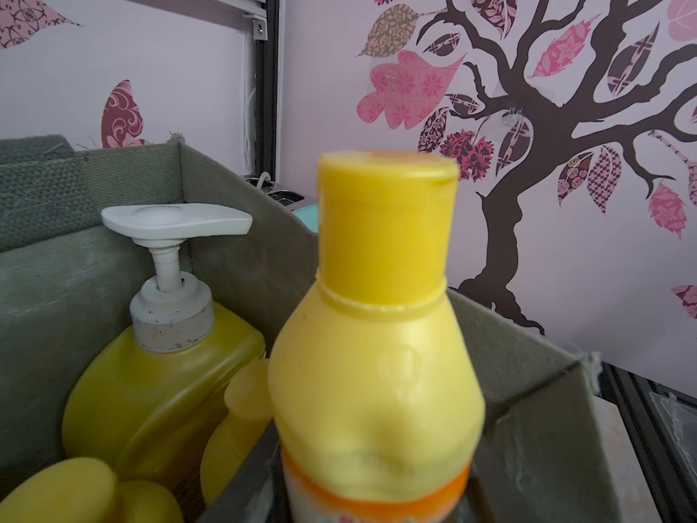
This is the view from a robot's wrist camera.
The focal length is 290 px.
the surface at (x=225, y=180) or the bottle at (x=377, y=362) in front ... The bottle at (x=377, y=362)
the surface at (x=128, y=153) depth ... 15.1 centimeters
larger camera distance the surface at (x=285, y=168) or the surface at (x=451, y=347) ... The surface at (x=285, y=168)
